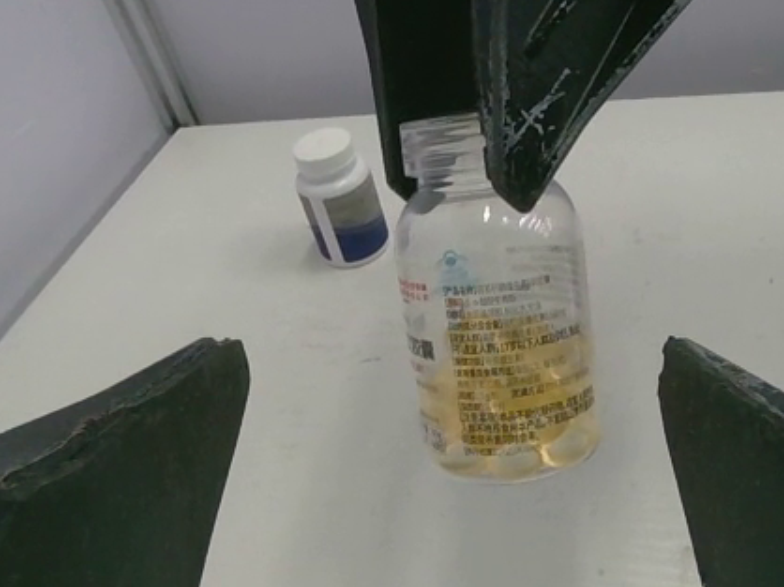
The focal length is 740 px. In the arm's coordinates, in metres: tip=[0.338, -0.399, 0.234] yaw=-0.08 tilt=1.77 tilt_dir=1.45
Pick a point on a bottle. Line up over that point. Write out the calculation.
Bottle: at (494, 287)
Going straight down, the gripper lands: below the picture
Gap right in the picture ≈ 0.010 m
Gap up in the picture ≈ 0.031 m
Picture right, in the arm's axes = (cos(yaw), sin(yaw)) = (cos(-0.08), sin(-0.08)) = (0.997, -0.080)
Picture up, in the arm's axes = (-sin(yaw), cos(yaw)) = (0.080, 0.997)
Move = gap right × picture right + gap up × picture up = 0.010 × (0.997, -0.080) + 0.031 × (0.080, 0.997) = (0.012, 0.030) m
Goal = tip + move = (0.338, -0.399) + (0.012, 0.030) = (0.350, -0.369) m
Length of the move = √(0.012² + 0.030²) = 0.032 m
Already lined up (within 0.02 m)? 0.032 ≥ 0.02, so no
